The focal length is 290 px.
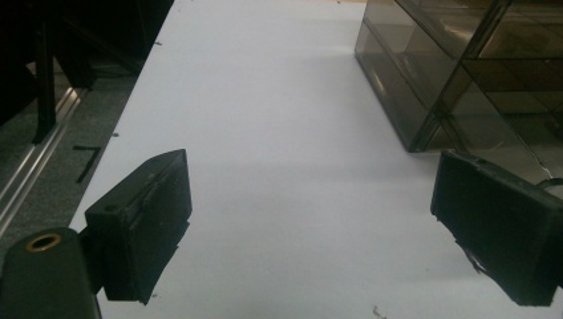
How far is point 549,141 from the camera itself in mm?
198

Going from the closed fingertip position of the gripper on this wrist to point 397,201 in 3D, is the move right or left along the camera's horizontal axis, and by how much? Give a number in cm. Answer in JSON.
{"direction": "right", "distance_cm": 6.2}

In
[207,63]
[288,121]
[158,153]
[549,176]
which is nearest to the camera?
[549,176]

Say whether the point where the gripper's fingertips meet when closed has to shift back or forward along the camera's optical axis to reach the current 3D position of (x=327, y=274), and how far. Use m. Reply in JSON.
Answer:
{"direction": "forward", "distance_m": 0.034}

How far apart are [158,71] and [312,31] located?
0.175m

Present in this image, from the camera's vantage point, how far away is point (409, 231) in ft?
0.542

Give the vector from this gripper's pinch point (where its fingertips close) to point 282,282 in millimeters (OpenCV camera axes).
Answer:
(-10, 58, 30)

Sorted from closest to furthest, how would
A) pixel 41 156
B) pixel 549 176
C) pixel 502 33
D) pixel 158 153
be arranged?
pixel 549 176, pixel 502 33, pixel 158 153, pixel 41 156

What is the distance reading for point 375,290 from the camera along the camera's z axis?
5.58 inches

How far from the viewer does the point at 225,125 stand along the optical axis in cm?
21.5

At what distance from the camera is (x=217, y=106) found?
22.9 cm

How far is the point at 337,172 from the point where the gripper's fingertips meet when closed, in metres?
0.085

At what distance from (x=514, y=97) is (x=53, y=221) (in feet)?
3.818

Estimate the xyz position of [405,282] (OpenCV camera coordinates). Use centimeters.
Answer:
(6.3, 6.2, 14.5)

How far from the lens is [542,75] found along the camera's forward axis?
163 millimetres

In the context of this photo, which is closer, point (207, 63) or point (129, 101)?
point (129, 101)

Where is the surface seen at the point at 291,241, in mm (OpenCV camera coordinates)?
(5, 44, 156)

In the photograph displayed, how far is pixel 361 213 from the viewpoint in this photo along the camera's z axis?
17.2 cm

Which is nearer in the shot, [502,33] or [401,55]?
[502,33]

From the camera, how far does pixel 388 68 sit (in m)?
0.227

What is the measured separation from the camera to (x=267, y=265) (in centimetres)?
14.6

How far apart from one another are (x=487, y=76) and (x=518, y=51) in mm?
17

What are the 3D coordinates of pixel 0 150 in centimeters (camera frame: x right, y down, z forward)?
(-105.9, -3.4, 107.9)

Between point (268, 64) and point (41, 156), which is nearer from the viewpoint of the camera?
point (268, 64)

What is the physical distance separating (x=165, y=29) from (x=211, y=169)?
20.6 centimetres

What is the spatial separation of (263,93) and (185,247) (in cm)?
14.4

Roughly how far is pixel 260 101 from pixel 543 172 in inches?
7.11
